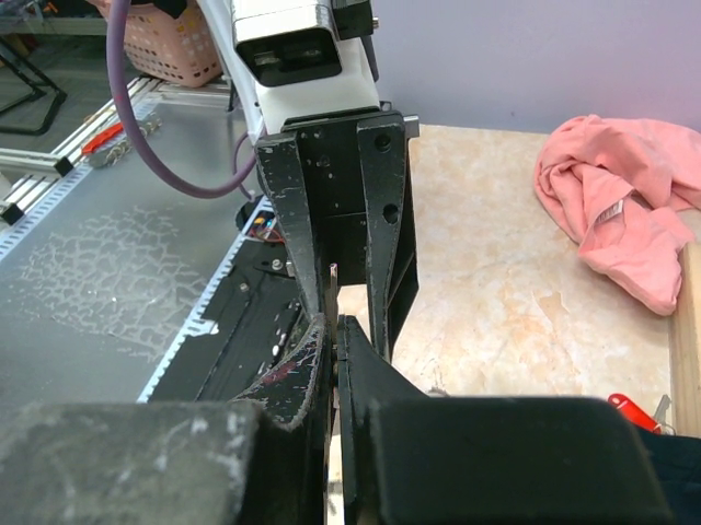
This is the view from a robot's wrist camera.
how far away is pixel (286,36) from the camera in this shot 16.6 centimeters
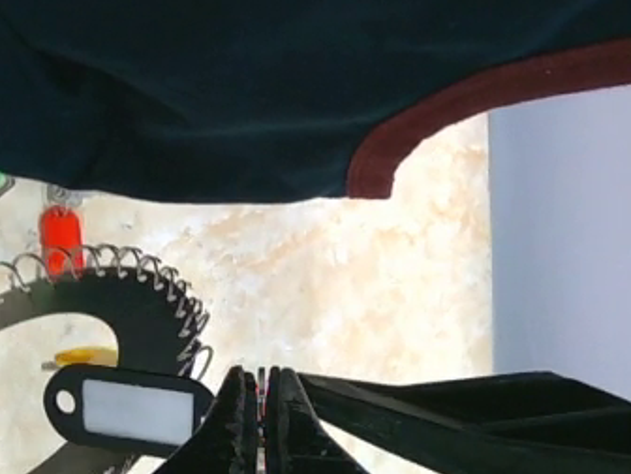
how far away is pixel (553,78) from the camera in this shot 19.2 centimeters
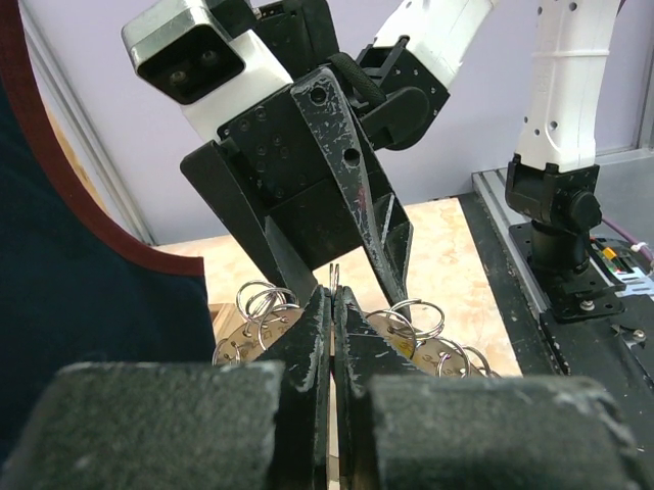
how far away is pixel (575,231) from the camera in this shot 43.1 centimeters
